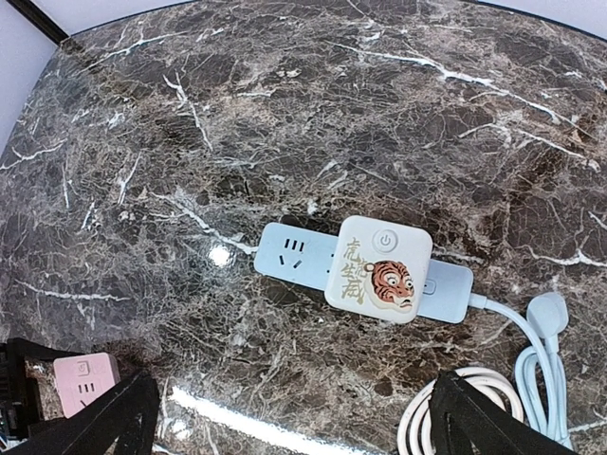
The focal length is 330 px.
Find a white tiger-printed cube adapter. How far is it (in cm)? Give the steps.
Position in the image: (380, 268)
Opposite edges: (368, 316), (390, 223)
Size in the image = √((390 − 368)² + (316 − 223)²) = 96 px
True size ≈ 5.6 cm
Depth = focal length × true size ÷ size in the image = 330 × 5.6 ÷ 96 = 19.2 cm
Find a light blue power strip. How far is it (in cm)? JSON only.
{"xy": [289, 255], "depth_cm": 26.0}
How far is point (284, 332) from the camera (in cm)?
27.2
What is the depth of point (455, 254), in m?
0.25
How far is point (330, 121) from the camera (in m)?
0.31
